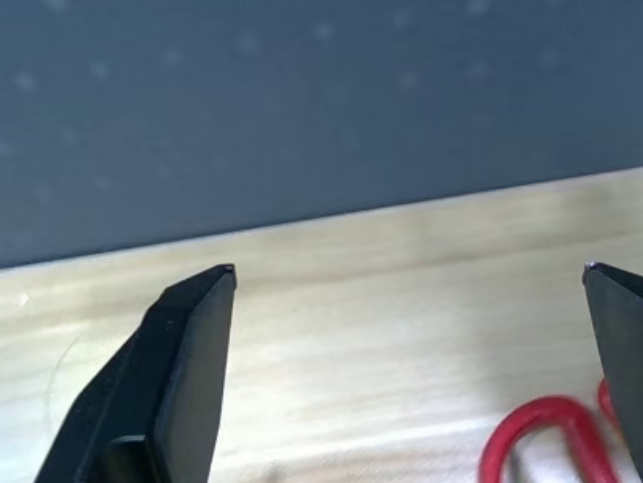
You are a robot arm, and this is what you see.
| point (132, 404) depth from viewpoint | 82 millimeters |
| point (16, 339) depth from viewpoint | 267 millimeters |
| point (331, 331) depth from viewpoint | 234 millimeters |
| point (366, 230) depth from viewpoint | 253 millimeters |
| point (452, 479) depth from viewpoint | 188 millimeters |
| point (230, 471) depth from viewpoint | 209 millimeters |
